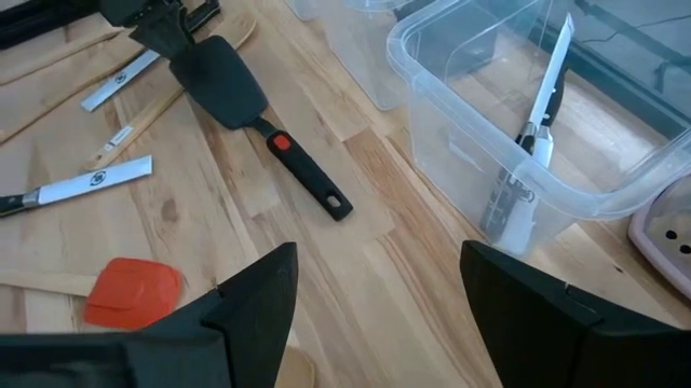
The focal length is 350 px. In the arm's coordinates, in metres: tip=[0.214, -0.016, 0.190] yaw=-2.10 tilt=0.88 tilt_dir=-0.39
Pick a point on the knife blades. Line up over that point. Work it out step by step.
Knife blades: pixel (105, 177)
Going straight down, the gripper lands at: (406, 339)
Error right in the picture: about -0.333 m
Error up in the picture: about 0.175 m
Picture right, in the arm's axes = (cos(yaw), sin(yaw)) = (cos(-2.10), sin(-2.10)) = (-0.505, -0.863)
Picture up, in the arm's axes = (-sin(yaw), cos(yaw)) = (0.863, -0.505)
Move = error right * picture right + error up * picture up = -0.333 * (-0.505, -0.863) + 0.175 * (0.863, -0.505) = (0.319, 0.199) m
New position = tip + move = (0.214, -0.016) + (0.319, 0.199) = (0.533, 0.183) m
Length of the move = sqrt(0.319^2 + 0.199^2) = 0.376 m
Lined up before moving (within 0.02 m)? 0.376 >= 0.02, so no
